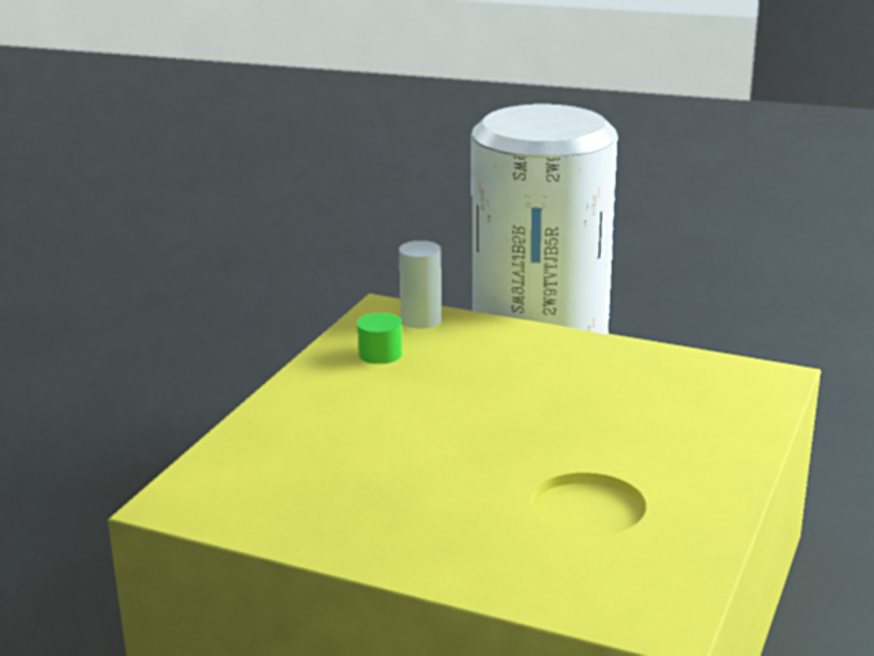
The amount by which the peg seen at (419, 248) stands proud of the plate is 28 mm.
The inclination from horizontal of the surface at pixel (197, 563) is 90 deg.
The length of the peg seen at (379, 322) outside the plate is 13 mm.
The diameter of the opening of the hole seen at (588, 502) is 33 mm.
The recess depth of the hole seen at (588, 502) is 4 mm.
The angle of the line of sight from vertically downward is 64 deg.
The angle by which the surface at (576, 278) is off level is 90 deg.
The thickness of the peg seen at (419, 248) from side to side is 15 mm.
